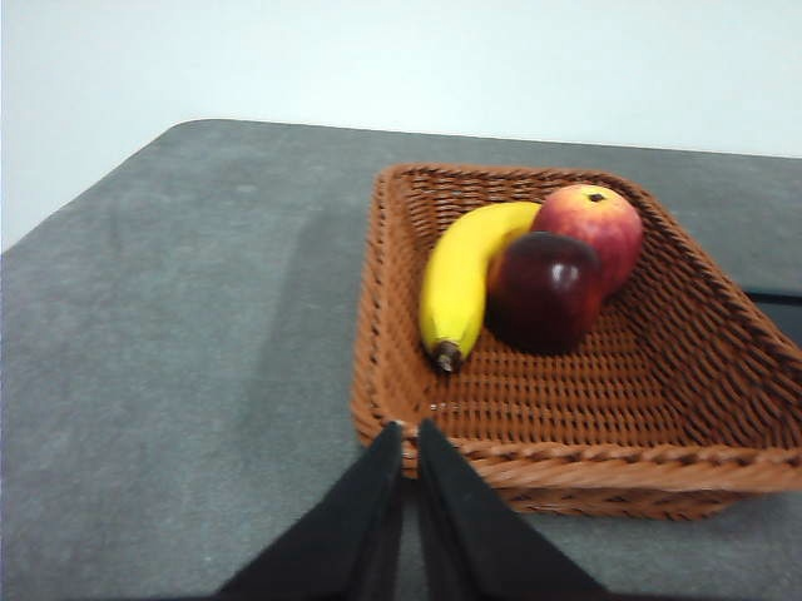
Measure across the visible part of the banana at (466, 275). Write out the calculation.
Physical span: about 3.9 cm
Edges: (429, 258), (486, 285)
Apparent span = sqrt((486 - 429)^2 + (285 - 258)^2) = 63 px
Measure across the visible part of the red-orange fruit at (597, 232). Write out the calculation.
Physical span: about 6.8 cm
Edges: (555, 191), (633, 267)
Apparent span = sqrt((633 - 555)^2 + (267 - 191)^2) = 109 px
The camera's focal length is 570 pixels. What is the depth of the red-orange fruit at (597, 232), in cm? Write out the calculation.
Distance from the camera = focal length * physical span / apparent span = 570 * 6.8 / 109 = 35.6 cm
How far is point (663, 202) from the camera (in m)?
0.58
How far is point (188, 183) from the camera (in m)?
0.55
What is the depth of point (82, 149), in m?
0.72
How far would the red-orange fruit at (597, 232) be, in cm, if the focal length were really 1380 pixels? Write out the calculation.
Distance from the camera = focal length * physical span / apparent span = 1380 * 6.8 / 109 = 86.1 cm
